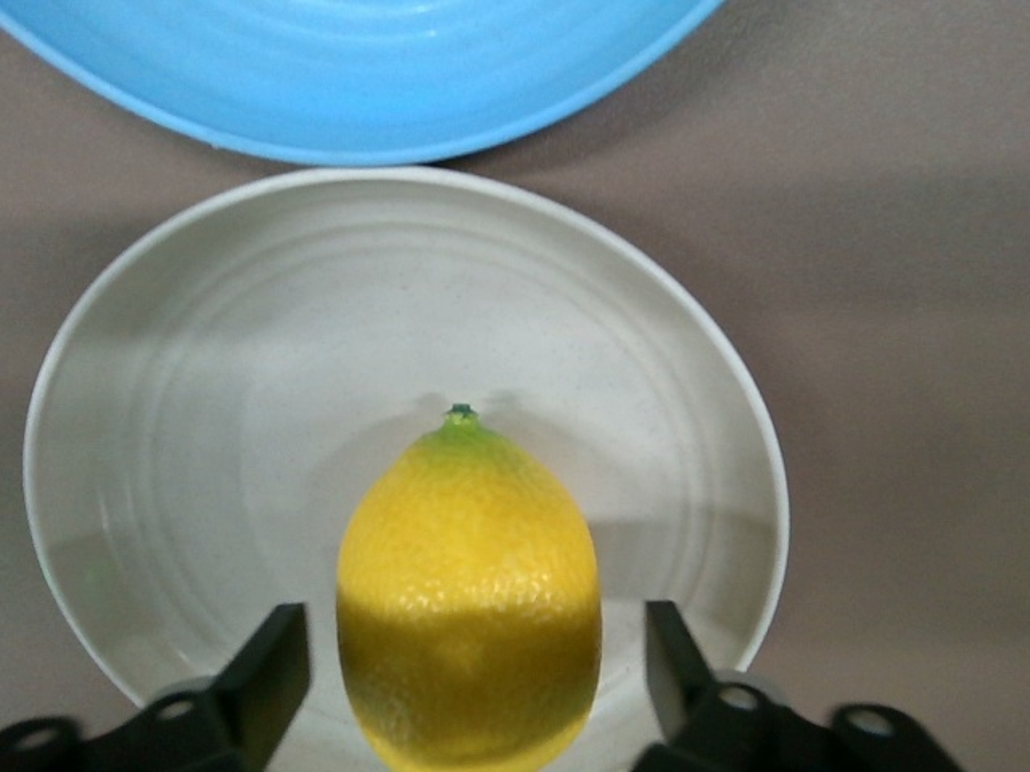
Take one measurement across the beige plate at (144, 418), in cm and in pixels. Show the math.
Actual size: about 18.8 cm
Edge pixels: (37, 555), (739, 359)
Apparent size = sqrt((739 - 37)^2 + (555 - 359)^2) = 729 px
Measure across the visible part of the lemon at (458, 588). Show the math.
Actual size: about 6.0 cm
Edge pixels: (337, 588), (599, 588)
Apparent size = 599 - 337 = 262 px
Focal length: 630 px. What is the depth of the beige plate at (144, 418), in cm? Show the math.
Depth = focal length * actual size / apparent size = 630 * 18.8 / 729 = 16.2 cm
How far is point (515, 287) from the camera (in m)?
0.15
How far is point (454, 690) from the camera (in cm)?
12.7
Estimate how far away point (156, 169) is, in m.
0.16
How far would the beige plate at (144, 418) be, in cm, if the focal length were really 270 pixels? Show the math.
Depth = focal length * actual size / apparent size = 270 * 18.8 / 729 = 7.0 cm
